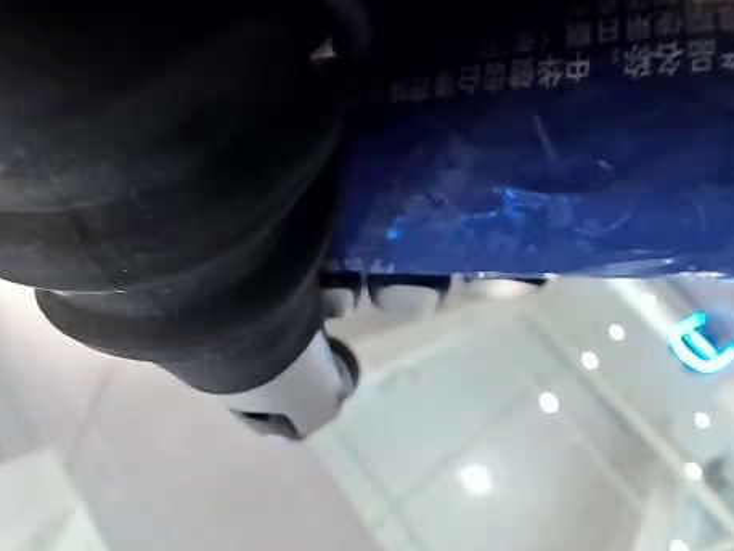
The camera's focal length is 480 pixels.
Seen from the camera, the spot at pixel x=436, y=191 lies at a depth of 2.9 inches.
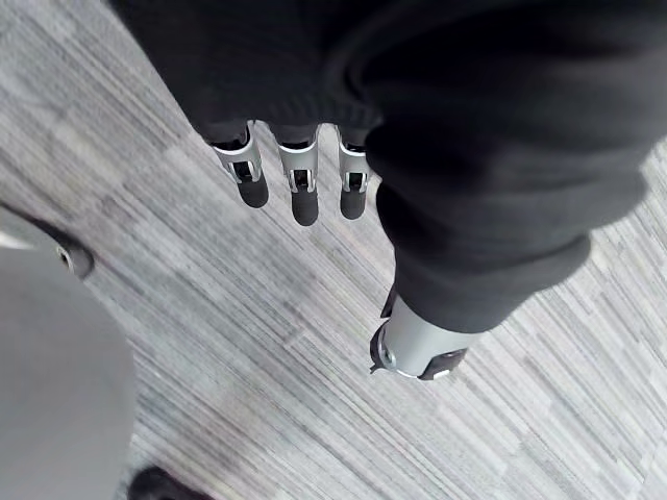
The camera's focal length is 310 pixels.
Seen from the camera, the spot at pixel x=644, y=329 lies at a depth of 39.9 inches.
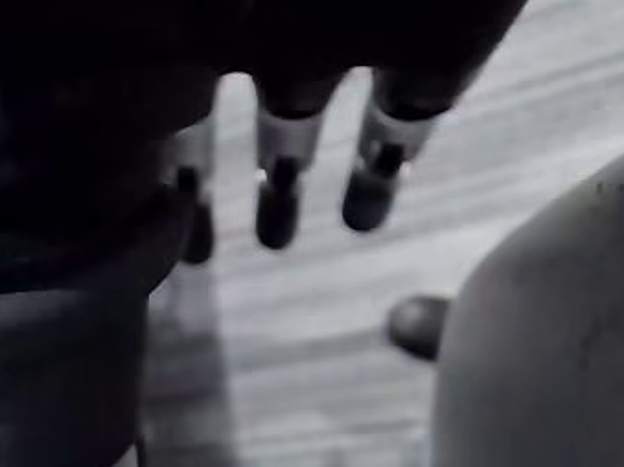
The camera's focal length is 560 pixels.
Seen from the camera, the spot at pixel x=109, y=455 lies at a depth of 2.6 inches.
